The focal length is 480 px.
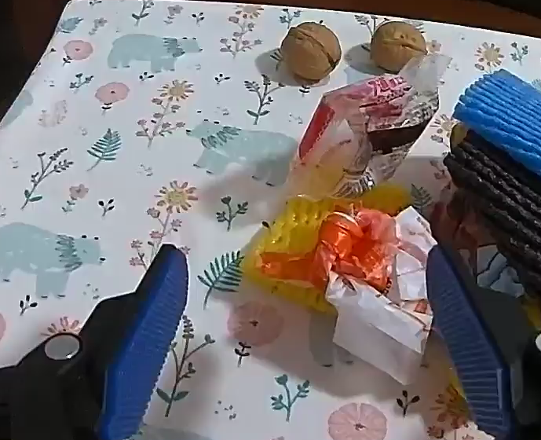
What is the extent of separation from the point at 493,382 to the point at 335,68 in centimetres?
26.2

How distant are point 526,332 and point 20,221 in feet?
0.78

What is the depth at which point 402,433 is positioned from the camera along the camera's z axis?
0.584 ft

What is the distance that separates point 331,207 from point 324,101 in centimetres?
6.5

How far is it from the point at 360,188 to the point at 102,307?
0.469 ft

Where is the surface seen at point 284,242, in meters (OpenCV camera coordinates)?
(0.006, 0.010, 0.219)

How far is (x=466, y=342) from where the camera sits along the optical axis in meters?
0.09

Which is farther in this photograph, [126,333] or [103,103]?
[103,103]

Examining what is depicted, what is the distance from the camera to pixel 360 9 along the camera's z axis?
4.006ft

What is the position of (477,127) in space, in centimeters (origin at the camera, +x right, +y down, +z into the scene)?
(8.4, -3.5, 18.1)

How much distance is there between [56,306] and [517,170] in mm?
210

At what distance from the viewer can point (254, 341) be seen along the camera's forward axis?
0.667 ft

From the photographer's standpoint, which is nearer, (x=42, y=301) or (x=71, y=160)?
(x=42, y=301)

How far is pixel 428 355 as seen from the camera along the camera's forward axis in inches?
7.75

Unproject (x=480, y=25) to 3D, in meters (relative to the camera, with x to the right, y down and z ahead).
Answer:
(0.580, -0.520, 1.166)

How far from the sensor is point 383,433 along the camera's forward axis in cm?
17.8

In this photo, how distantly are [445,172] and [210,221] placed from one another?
130 millimetres

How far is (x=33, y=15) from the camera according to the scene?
94.2 cm

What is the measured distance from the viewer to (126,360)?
8.3 centimetres

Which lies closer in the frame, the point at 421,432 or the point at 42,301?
the point at 421,432

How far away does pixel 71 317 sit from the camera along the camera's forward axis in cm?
20.7

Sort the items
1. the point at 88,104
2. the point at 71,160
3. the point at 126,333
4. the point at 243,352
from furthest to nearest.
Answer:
the point at 88,104 > the point at 71,160 > the point at 243,352 > the point at 126,333

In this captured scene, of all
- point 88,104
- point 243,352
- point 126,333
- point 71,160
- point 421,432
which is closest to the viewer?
point 126,333
